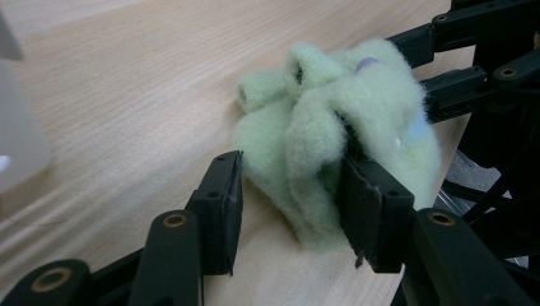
What's the camera's distance to the surface at (381, 41)? I need it in metres. A rough figure will do. Digits only.
0.15

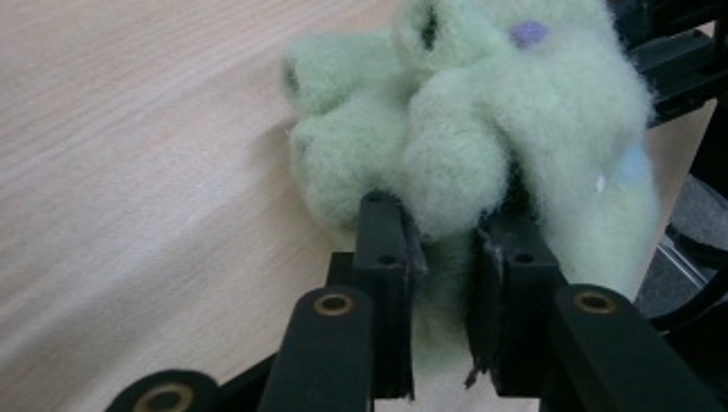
What's the camera's distance to the surface at (86, 59)? I need it in metres. A rough figure will do. Digits only.
0.12

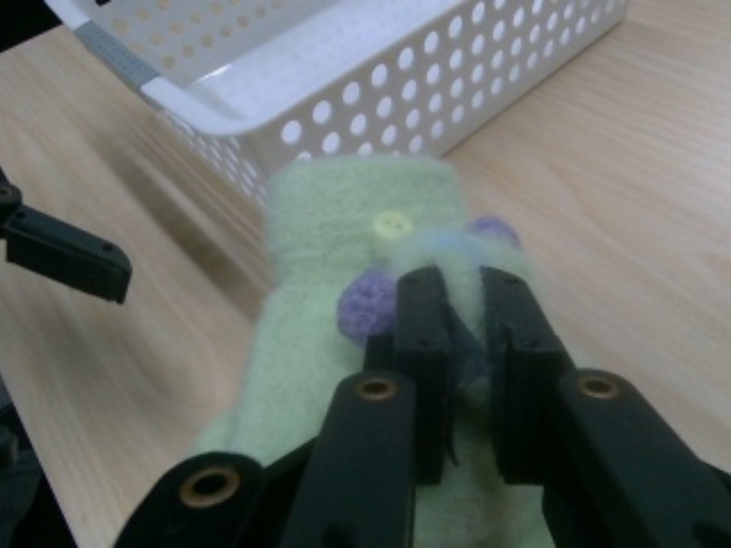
What's the camera's distance to the surface at (526, 83)? I need it in metres. A rough figure will do. Digits only.
0.28

